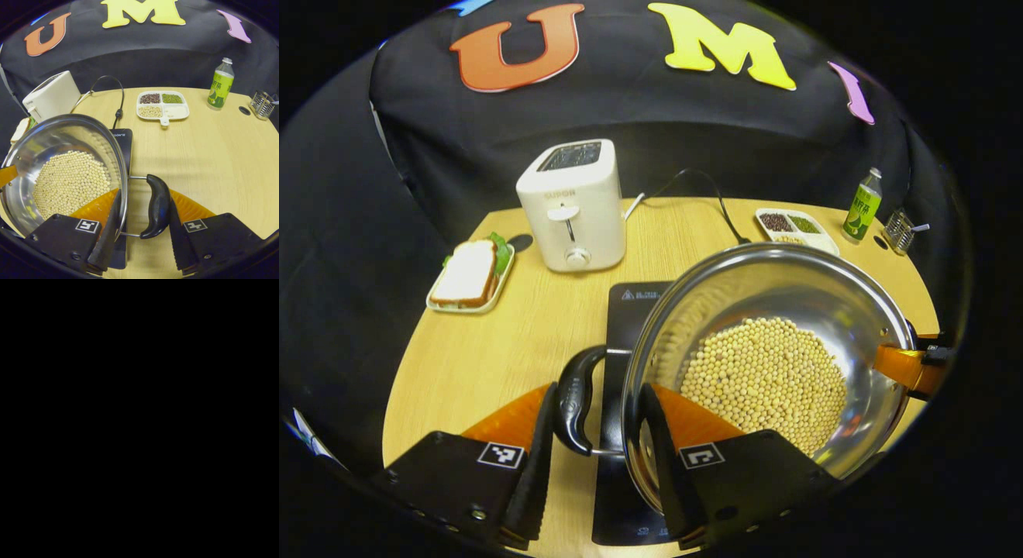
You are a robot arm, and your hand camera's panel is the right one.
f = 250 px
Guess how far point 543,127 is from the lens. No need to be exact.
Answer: 39 cm
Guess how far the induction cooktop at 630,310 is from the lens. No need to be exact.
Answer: 25 cm
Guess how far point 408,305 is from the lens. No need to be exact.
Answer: 42 cm
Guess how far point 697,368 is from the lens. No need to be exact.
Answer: 19 cm
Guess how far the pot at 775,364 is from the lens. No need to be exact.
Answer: 19 cm
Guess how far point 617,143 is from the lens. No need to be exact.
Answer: 46 cm
